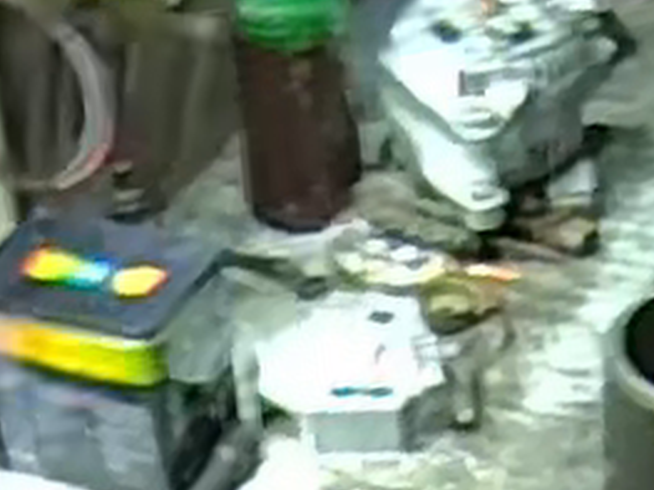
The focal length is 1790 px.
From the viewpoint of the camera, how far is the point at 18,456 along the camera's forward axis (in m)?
1.024

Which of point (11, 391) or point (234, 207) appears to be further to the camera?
point (234, 207)

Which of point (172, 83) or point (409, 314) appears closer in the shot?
point (172, 83)

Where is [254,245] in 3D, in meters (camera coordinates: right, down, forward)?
(-0.049, 0.000, 1.208)

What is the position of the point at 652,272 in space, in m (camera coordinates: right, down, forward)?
(0.206, 0.017, 1.142)

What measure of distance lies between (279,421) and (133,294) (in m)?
0.130

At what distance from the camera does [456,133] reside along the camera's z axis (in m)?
1.110

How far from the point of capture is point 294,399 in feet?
3.396

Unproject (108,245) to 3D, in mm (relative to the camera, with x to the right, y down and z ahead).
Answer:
(-125, 0, 1021)

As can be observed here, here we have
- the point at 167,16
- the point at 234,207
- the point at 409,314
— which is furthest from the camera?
the point at 234,207

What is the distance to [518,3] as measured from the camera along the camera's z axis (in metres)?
1.178

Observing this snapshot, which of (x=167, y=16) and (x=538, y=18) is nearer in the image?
(x=167, y=16)

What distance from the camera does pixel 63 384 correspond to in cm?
99.5

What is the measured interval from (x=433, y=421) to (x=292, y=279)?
0.616 feet

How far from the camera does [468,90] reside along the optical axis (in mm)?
1127

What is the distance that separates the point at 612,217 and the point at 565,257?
0.075 metres

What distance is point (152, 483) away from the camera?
98.6 centimetres

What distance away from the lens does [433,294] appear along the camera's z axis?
1113 millimetres

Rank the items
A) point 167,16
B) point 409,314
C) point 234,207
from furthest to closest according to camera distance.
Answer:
point 234,207 → point 409,314 → point 167,16

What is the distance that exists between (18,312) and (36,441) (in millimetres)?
96

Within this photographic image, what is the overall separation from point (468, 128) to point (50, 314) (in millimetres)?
290

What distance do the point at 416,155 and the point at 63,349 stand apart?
1.017ft

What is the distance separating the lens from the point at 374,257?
1163 mm
